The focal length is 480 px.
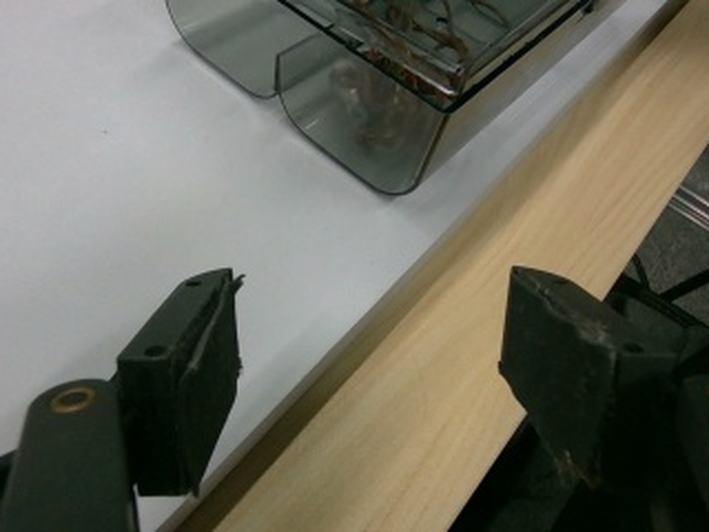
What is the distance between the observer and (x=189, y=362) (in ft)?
0.227

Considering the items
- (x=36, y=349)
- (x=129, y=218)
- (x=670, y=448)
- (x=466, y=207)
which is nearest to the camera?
(x=670, y=448)

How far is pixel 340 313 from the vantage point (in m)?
0.143

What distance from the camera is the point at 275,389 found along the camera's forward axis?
0.422 feet

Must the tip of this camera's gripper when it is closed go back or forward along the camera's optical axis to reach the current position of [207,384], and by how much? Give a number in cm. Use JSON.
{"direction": "back", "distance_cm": 3.9}

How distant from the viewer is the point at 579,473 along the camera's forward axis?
7.4 cm

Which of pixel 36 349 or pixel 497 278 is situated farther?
pixel 497 278

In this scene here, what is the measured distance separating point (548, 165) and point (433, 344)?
4.22 inches

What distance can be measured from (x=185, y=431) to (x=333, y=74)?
0.111 m

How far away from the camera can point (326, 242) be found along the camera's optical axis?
15.5 cm

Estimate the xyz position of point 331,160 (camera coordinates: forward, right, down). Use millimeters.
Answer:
(171, -8, -37)

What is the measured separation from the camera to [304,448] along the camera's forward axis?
14.0 centimetres

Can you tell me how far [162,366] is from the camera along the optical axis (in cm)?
6.3

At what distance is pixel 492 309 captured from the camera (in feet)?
0.578

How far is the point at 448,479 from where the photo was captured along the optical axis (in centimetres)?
14.3

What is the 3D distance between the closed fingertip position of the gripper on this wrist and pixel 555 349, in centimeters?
4.4

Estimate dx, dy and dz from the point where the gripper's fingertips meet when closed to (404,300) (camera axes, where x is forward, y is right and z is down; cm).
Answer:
(5.2, 1.2, 0.4)

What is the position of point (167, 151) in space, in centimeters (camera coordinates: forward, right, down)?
(16.2, -6.4, -3.9)

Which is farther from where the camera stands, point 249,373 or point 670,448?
point 249,373

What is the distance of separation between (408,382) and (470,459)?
2.9 centimetres

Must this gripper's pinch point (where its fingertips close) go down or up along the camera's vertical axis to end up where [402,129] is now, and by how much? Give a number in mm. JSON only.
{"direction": "up", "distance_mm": 46}

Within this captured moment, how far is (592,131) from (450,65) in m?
0.137

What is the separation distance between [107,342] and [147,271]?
0.023 m

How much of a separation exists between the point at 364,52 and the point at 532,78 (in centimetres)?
8.5

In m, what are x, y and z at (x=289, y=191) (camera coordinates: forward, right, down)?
(0.163, -0.022, -0.025)

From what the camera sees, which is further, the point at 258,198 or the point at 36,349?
the point at 258,198

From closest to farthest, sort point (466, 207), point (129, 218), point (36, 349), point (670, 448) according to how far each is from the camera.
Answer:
point (670, 448)
point (36, 349)
point (129, 218)
point (466, 207)
